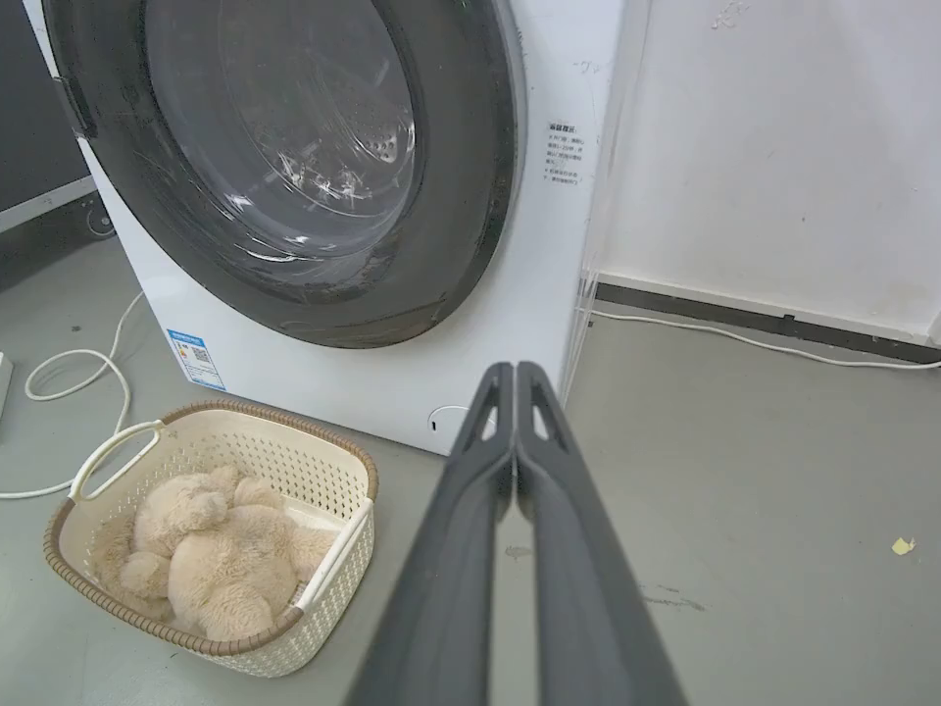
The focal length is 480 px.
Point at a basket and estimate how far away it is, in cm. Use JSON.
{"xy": [316, 467], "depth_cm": 59.6}
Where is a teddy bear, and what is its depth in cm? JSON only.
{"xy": [224, 555], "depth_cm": 48.2}
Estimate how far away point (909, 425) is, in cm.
81.7
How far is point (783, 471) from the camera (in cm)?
73.9
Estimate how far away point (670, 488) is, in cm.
70.8
